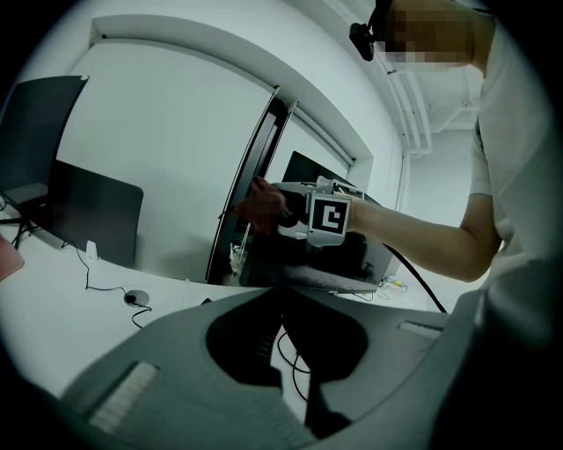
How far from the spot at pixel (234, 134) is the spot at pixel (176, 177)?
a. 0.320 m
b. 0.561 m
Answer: a. 0.320 m
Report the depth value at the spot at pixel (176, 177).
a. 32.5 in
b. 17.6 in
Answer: b. 17.6 in
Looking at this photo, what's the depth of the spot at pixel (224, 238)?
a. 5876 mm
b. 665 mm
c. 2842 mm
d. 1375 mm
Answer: b. 665 mm
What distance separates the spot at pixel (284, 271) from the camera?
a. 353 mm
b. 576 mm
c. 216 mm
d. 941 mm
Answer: a. 353 mm
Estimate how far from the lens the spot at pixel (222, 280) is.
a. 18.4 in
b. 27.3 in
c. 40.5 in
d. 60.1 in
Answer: b. 27.3 in
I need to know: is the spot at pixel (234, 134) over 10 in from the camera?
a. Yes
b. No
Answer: a. Yes
